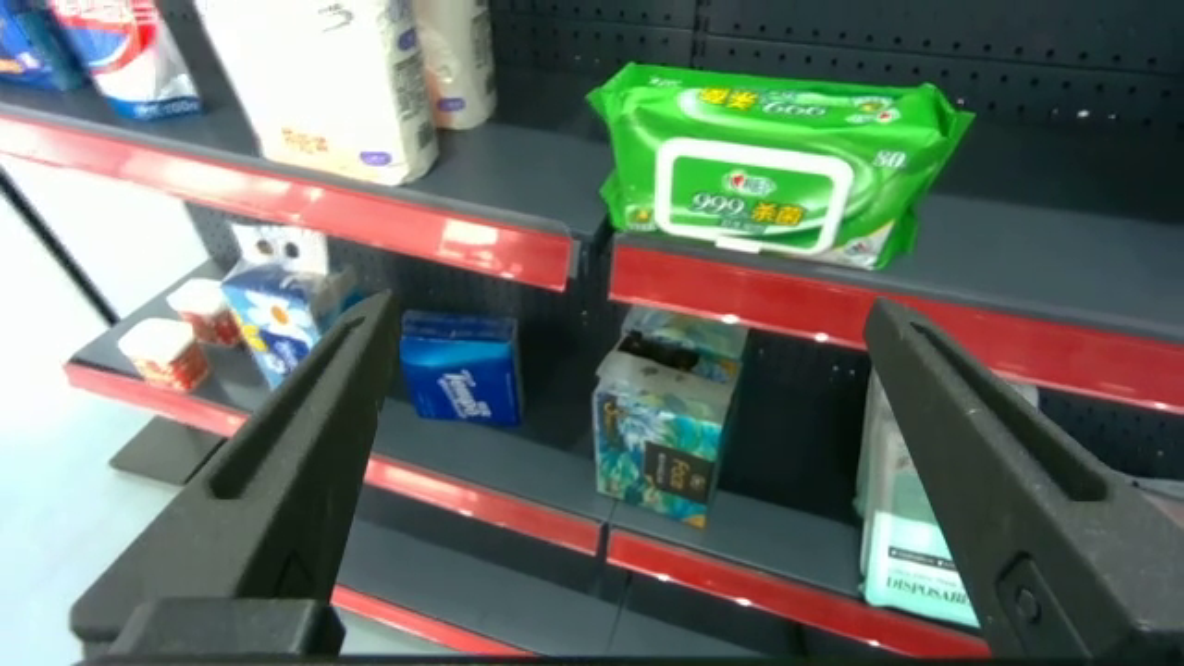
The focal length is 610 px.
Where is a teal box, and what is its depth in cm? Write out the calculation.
Pixel: (666, 417)
Opposite edges: (592, 398), (722, 428)
Apparent span = sqrt((722 - 592)**2 + (428 - 398)**2) = 133 px
Physical span ~ 13.0 cm
Distance = focal length * physical span / apparent span = 610 * 13.0 / 133 = 59.6 cm
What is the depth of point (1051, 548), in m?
0.075
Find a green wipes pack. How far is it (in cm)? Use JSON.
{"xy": [777, 163], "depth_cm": 35.5}
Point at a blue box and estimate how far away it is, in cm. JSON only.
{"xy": [459, 365], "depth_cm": 73.9}
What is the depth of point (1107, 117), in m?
0.537
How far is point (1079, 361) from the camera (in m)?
0.364
